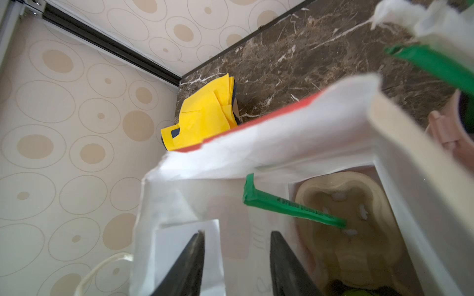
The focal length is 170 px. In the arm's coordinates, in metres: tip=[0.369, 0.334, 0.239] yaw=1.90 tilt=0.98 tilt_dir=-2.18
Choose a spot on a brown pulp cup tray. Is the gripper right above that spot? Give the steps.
Brown pulp cup tray: at (351, 218)
Where the gripper would land: (330, 215)
Error right in the picture ≈ 0.025 m
Error up in the picture ≈ -0.003 m
Picture right, in the arm's axes = (cos(yaw), sin(yaw)) = (cos(1.90), sin(1.90)) = (-0.323, 0.946)
Picture up, in the arm's axes = (-sin(yaw), cos(yaw)) = (-0.946, -0.323)
Move = error right * picture right + error up * picture up = 0.025 * (-0.323, 0.946) + (-0.003) * (-0.946, -0.323) = (-0.005, 0.025) m
Goal = tip + move = (0.369, 0.334) + (-0.005, 0.025) = (0.364, 0.359) m
Distance to move = sqrt((-0.005)^2 + 0.025^2) = 0.025 m
Lined up (within 0.02 m)? 0.025 >= 0.02, so no
